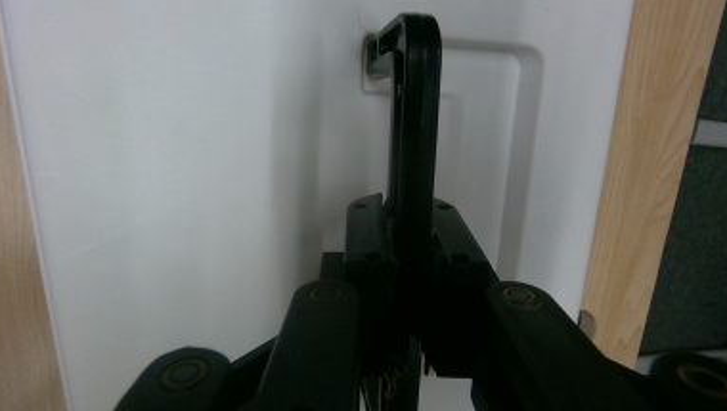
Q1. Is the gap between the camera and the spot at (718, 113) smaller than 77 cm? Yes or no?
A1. No

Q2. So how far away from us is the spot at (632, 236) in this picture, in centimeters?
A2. It's 36.8 cm away.

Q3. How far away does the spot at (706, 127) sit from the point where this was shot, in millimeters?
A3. 1171 mm or so.

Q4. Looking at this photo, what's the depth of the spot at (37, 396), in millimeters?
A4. Around 247 mm.

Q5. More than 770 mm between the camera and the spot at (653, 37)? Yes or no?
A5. No

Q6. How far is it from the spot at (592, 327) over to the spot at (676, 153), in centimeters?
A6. roughly 16.9 cm

